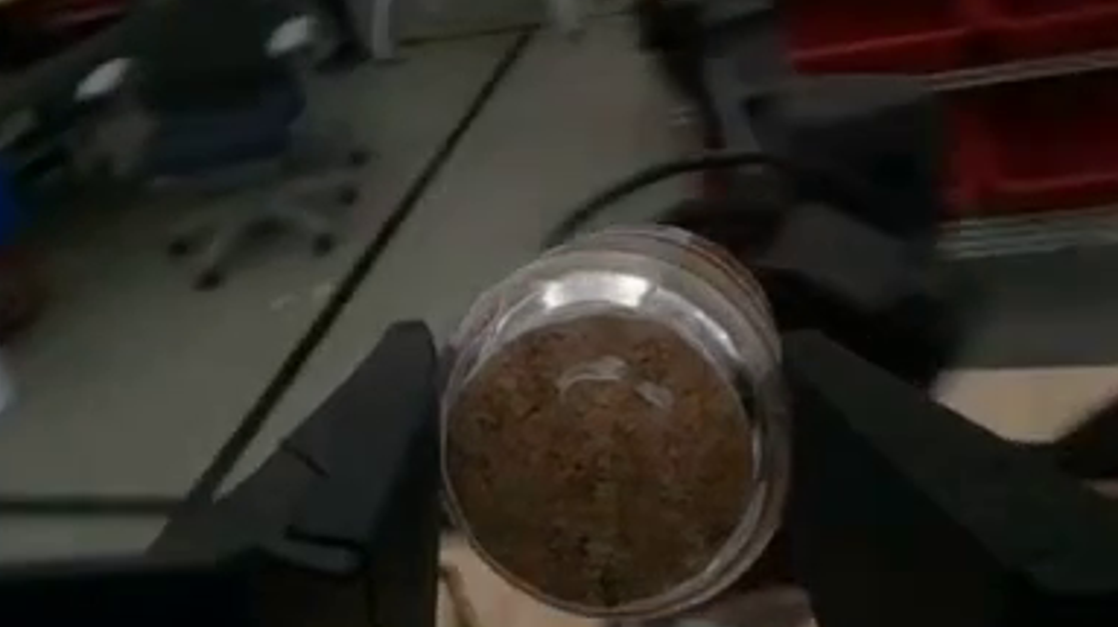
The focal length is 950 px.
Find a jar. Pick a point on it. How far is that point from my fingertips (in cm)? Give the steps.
Where the fingertips would meet: pixel (634, 385), depth ≈ 11.0 cm
Jar: pixel (614, 395), depth ≈ 8.8 cm
Forward = object depth - fingertip depth = 8.8 - 11.0 = -2.2 cm
Right of the fingertips ≈ -0.4 cm
Down from the fingertips ≈ -0.3 cm
Total distance = √(forward² + right² + down²) = √((-2.2)² + (-0.4)² + (-0.3)²) = 2.3 cm
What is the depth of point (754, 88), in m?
0.501
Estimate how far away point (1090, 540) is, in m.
0.061
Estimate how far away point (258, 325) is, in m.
2.804
